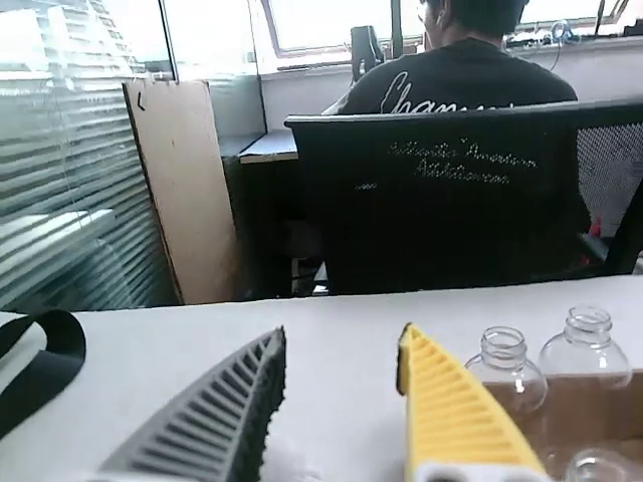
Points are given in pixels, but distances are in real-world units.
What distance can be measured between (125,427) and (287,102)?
7.191ft

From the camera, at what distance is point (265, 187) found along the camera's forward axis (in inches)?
84.54

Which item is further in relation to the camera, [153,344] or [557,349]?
[153,344]

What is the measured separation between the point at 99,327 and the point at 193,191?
962 mm

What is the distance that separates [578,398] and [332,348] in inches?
10.00

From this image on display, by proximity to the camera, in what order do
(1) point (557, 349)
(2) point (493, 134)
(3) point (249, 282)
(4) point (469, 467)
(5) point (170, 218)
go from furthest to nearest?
1. (3) point (249, 282)
2. (5) point (170, 218)
3. (2) point (493, 134)
4. (1) point (557, 349)
5. (4) point (469, 467)

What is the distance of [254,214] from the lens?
2.06 meters

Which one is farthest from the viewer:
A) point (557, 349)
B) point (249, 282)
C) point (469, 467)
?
point (249, 282)

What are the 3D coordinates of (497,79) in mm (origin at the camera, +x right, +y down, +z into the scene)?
(294, -274, 760)

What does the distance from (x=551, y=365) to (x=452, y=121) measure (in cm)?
41.2

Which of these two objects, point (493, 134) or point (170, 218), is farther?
point (170, 218)

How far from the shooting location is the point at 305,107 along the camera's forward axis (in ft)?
7.88

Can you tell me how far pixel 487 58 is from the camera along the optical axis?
2.580 ft

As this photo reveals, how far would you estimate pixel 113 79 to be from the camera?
117.0cm

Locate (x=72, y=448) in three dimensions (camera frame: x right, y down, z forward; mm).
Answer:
(-218, 179, 397)

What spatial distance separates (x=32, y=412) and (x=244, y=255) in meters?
1.49

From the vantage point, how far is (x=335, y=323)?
0.54 m

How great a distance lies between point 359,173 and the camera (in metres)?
0.71

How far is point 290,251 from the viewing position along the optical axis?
2272mm

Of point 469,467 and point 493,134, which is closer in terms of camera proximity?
point 469,467

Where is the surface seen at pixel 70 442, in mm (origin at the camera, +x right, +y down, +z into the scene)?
(-224, 177, 406)

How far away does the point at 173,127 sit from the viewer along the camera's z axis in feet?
4.61

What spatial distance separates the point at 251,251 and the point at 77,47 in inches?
43.38
